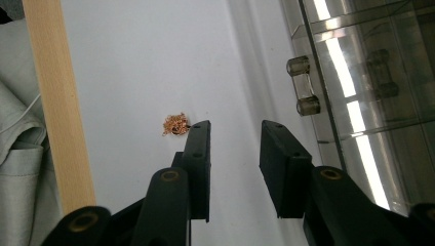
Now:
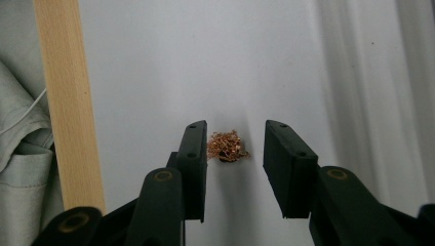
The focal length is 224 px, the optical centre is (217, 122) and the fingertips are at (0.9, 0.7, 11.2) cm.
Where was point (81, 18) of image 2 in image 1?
[68, 40]
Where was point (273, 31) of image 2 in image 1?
[205, 43]
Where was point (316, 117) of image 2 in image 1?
[239, 100]
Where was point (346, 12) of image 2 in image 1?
[253, 29]
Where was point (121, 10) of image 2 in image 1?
[98, 34]
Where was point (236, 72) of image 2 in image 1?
[182, 72]
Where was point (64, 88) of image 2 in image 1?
[55, 93]
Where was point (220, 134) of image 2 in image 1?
[173, 116]
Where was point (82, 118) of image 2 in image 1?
[69, 115]
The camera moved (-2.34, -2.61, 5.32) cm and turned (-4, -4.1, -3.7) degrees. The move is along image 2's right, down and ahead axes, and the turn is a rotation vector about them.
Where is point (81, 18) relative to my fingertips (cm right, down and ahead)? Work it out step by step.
Same point in image 1: (68, 40)
Lens distortion: small
With the camera's turn undone = (68, 40) rotated by (4, 4.1, 3.7) degrees = (92, 17)
Shift in x = 92 - 81 = 11 px
Pixels from centre = 92 - 217 = -125 px
Depth = (focal length · move right - pixels from centre · move ahead) / shift = (224 · (-2.34) - (-125) · 5.32) / 11 = (-524.16 - (-665)) / 11 = 140.84 / 11 = 12.8 cm
Right of the camera = (x - centre x) · depth / focal length = (81 - 217) · 12.8 / 224 = -7.8 cm
Down from the camera = (y - centre y) · depth / focal length = (18 - 122) · 12.8 / 224 = -5.9 cm
From the fingertips = (right, down, depth) - fingertips = (-7.8, -5.9, 12.8) - (0.9, 0.7, 11.2) = (-8.7, -6.6, 1.6) cm
Between the fingers? no
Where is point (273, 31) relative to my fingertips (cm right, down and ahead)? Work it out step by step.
Same point in image 1: (205, 43)
Lens distortion: small
With the camera's turn undone = (205, 43) rotated by (4, 4.1, 3.7) degrees = (227, 25)
Shift in x = 227 - 273 = -46 px
Pixels from centre = 227 - 217 = 10 px
Depth = (focal length · move right - pixels from centre · move ahead) / shift = (224 · (-2.34) - 10 · 5.32) / (-46) = (-524.16 - 53.2) / (-46) = -577.36 / (-46) = 12.6 cm
Right of the camera = (x - centre x) · depth / focal length = (273 - 217) · 12.6 / 224 = 3.1 cm
Down from the camera = (y - centre y) · depth / focal length = (31 - 122) · 12.6 / 224 = -5.1 cm
From the fingertips = (right, down, depth) - fingertips = (3.1, -5.1, 12.6) - (0.9, 0.7, 11.2) = (2.2, -5.8, 1.4) cm
Between the fingers? no
